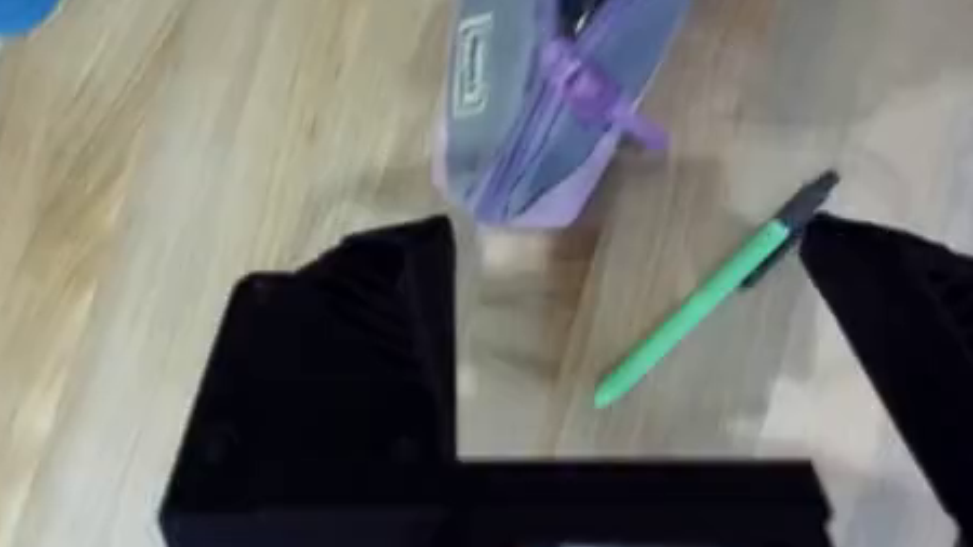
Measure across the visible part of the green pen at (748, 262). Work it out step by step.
Real size ≈ 14.7 cm
Edge pixels: (598, 408), (838, 177)
Size in pixels = √((838 - 598)² + (408 - 177)²) = 333 px
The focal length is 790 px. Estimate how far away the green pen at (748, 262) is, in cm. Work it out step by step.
Distance = focal length · real size / size in pixels = 790 · 14.7 / 333 = 34.9 cm
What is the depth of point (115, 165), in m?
0.397
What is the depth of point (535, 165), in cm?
30.1
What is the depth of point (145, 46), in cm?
39.9
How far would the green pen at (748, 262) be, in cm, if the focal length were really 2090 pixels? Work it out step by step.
Distance = focal length · real size / size in pixels = 2090 · 14.7 / 333 = 92.3 cm
